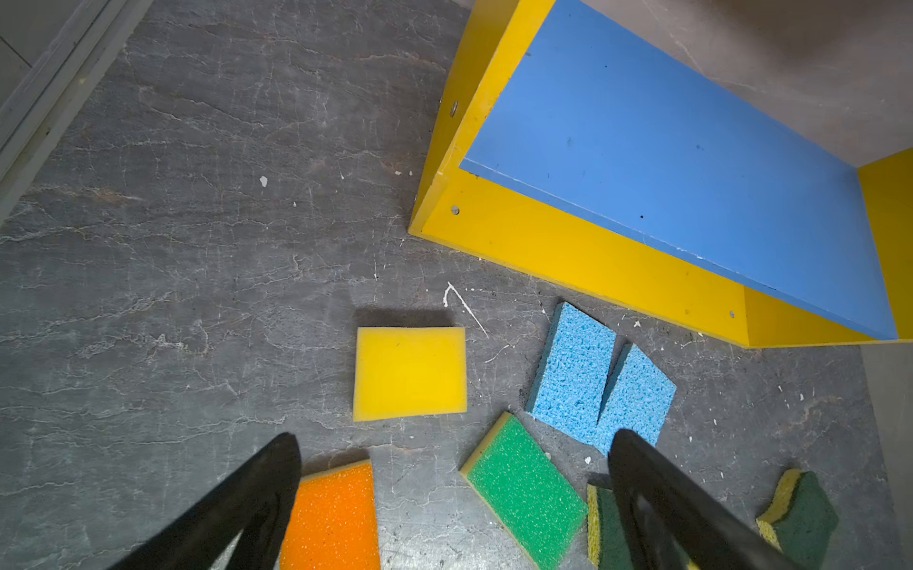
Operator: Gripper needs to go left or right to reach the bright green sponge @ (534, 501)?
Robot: Right
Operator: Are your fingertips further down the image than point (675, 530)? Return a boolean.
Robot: False
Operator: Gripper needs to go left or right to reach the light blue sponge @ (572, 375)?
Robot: Right
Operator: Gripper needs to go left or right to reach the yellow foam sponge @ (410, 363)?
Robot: Left
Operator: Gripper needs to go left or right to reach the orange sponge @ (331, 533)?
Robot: Left
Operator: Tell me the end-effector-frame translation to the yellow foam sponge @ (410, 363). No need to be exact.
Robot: 4 cm left; 10 cm down; 15 cm forward
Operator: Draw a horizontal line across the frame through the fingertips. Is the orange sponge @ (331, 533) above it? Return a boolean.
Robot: False
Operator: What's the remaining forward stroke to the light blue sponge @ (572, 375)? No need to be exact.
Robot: About 20 cm
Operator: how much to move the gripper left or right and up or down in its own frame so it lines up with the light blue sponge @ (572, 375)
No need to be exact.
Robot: 13 cm right; 16 cm down
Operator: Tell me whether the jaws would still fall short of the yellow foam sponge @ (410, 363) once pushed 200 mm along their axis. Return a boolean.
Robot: False
